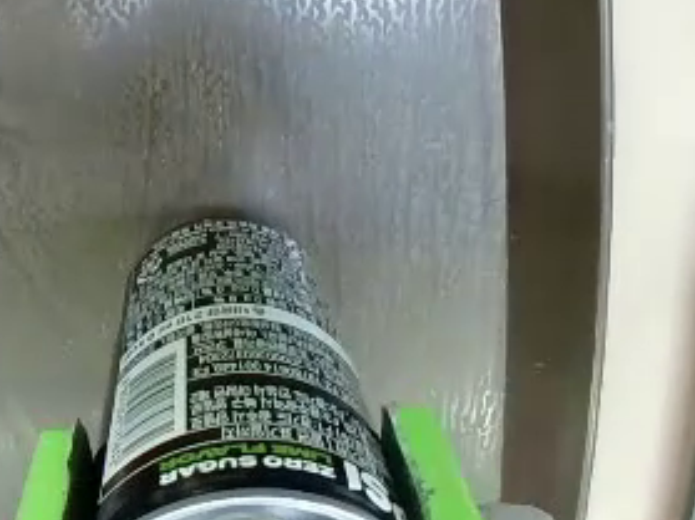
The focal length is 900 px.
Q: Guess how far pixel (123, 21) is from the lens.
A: The camera is 202 millimetres from pixel (123, 21).
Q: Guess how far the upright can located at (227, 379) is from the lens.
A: The camera is 134 millimetres from the upright can located at (227, 379).
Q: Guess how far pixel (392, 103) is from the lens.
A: The camera is 220 millimetres from pixel (392, 103).
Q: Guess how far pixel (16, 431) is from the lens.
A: The camera is 239 millimetres from pixel (16, 431).
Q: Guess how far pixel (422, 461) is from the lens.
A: The camera is 131 millimetres from pixel (422, 461).
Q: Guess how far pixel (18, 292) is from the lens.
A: The camera is 224 millimetres from pixel (18, 292).
